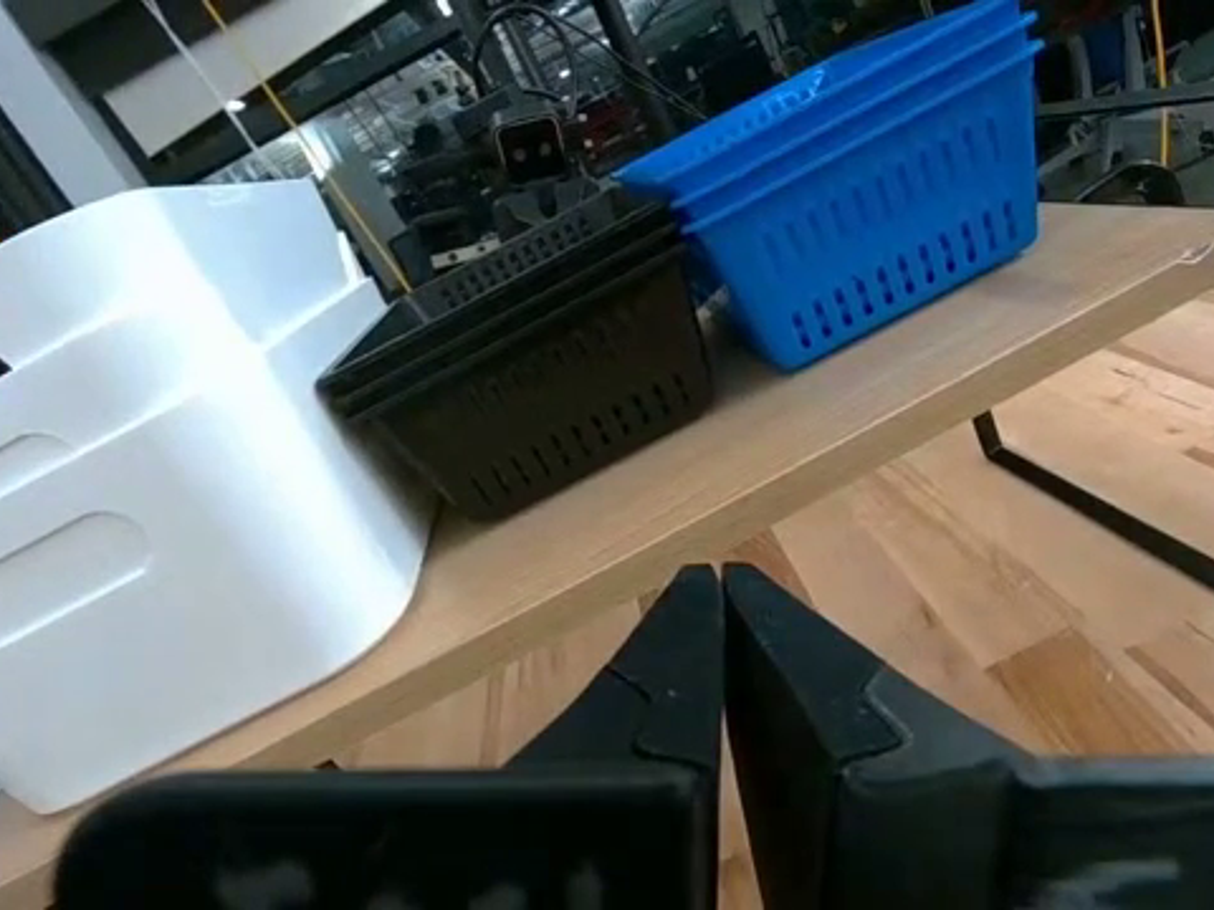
From where the camera stands, is the blue basket at (896, 213) or the white basket at (120, 542) closer? Return JSON.
Answer: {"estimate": "white basket"}
Tell me the actual length of the blue basket at (896, 213). Use cm. Return JSON.
Answer: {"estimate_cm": 10.0}
